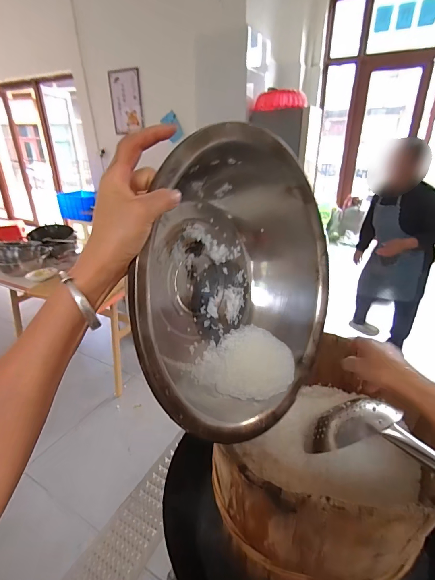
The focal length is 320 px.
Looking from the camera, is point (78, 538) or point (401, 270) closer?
point (78, 538)

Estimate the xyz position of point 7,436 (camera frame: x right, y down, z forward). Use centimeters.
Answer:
(-15.5, 10.8, 23.4)

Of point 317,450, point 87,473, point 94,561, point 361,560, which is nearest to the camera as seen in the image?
point 361,560

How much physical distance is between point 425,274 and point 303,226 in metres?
1.90

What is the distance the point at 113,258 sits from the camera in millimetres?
272

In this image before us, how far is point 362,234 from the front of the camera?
2.45m

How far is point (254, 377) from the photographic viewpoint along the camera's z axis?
0.55m

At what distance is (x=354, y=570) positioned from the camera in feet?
1.48

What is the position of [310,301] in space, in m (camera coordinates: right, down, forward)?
(0.181, 0.022, 0.617)

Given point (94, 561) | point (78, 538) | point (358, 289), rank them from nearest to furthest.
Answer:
point (94, 561) < point (78, 538) < point (358, 289)

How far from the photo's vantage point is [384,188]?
2003 millimetres

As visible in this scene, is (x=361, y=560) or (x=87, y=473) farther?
(x=87, y=473)

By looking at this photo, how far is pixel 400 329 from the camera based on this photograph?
93.92 inches

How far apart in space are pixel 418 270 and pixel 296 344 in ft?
6.31

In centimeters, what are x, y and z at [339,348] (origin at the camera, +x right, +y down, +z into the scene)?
(27.4, 13.0, 70.8)

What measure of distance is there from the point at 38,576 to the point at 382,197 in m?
2.65

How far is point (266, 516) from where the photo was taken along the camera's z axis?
0.44 m

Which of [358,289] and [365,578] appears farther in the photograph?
[358,289]

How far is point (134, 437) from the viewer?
176.6 cm

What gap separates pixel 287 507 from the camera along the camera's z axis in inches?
15.59

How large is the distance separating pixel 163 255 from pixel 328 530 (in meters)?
0.44

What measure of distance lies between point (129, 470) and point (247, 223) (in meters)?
1.58

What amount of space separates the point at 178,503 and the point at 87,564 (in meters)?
1.04
